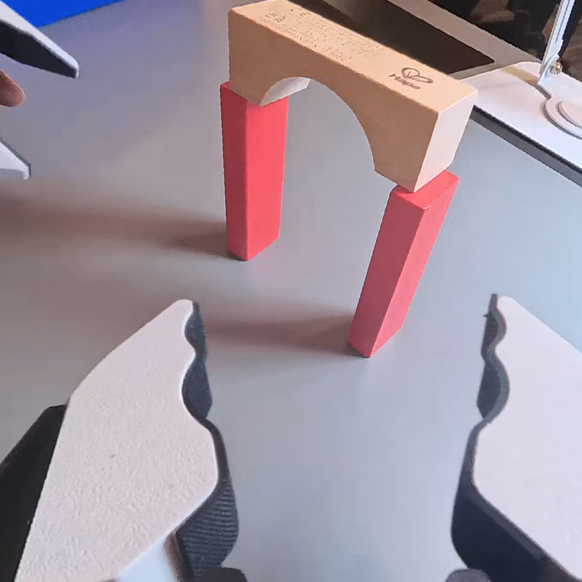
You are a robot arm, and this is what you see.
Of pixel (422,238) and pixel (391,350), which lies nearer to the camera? Pixel (422,238).
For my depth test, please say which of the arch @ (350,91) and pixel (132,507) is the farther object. The arch @ (350,91) lies farther out.
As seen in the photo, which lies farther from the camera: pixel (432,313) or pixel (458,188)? That's pixel (458,188).
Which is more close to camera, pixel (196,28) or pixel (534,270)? Pixel (534,270), by the look of it.
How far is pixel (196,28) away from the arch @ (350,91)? Roughly 14.6 inches in a straight line.
